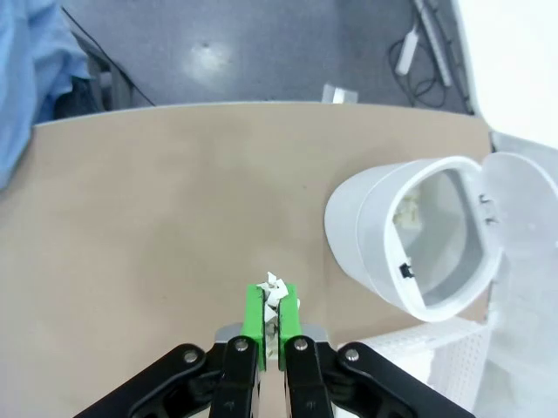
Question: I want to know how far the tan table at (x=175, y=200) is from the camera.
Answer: 12.7 inches.

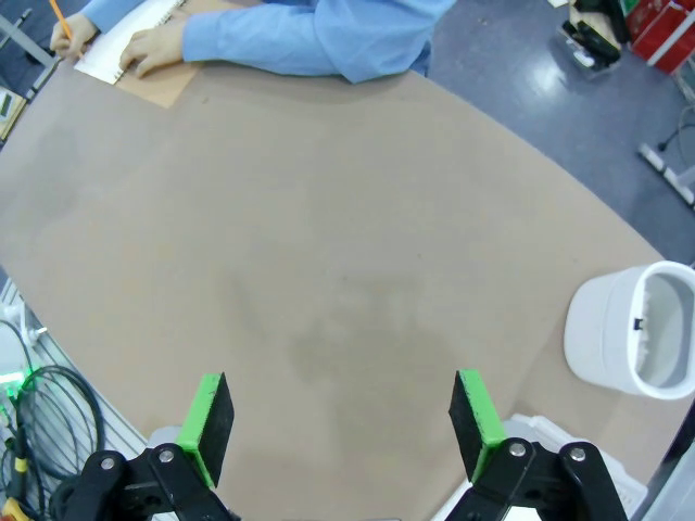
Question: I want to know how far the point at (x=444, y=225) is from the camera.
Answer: 17.7 inches.

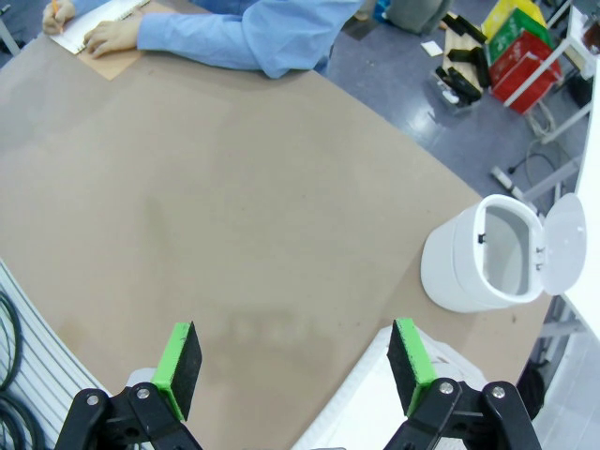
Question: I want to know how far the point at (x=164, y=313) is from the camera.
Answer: 16.5 inches.

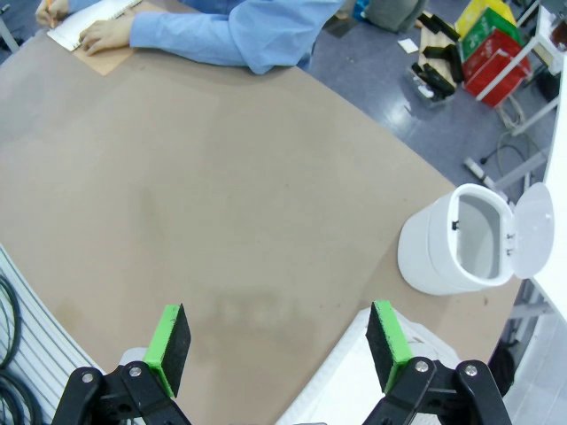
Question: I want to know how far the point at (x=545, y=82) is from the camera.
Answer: 80.3 inches.

